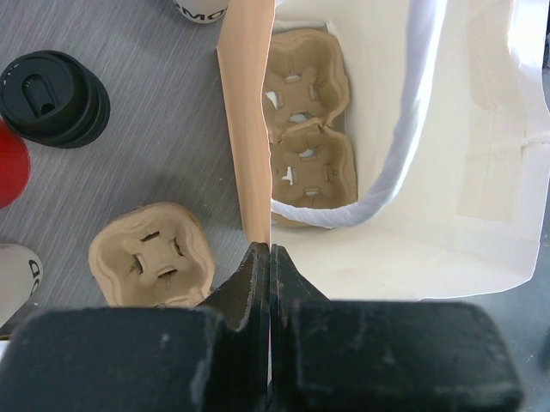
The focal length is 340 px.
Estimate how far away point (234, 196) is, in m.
0.394
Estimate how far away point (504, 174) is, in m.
0.216
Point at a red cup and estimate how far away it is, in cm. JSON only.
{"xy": [14, 154], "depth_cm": 31.9}
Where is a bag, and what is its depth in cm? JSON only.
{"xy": [457, 233], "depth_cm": 24.7}
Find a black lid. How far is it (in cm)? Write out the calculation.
Location: (54, 102)
Opposite edges: (55, 51), (55, 146)
Span in pixels = 146 - 51 = 95 px
Physical span ≈ 8.7 cm
Depth = focal length × physical span / span in pixels = 340 × 8.7 / 95 = 31.1 cm
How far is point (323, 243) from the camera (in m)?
0.352
